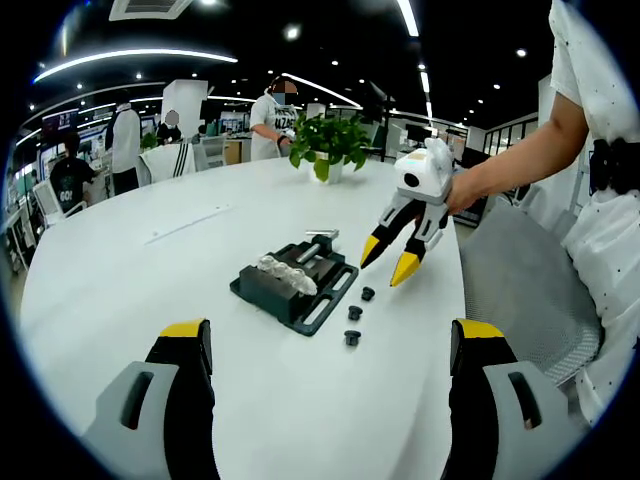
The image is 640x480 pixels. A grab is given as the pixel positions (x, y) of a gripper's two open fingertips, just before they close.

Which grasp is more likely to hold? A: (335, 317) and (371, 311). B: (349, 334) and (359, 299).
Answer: A

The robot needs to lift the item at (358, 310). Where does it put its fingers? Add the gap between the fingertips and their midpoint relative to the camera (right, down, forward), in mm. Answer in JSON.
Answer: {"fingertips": [[344, 308], [364, 320]], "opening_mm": 31, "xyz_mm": [34, 104, 251]}

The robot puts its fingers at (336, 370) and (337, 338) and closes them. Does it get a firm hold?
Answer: No

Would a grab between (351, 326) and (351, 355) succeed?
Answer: Yes

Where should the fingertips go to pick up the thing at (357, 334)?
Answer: [[350, 328], [353, 353]]

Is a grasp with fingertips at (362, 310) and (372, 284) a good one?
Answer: No

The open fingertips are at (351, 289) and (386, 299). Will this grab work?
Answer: Yes

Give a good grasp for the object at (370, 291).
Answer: [[352, 300], [382, 292]]

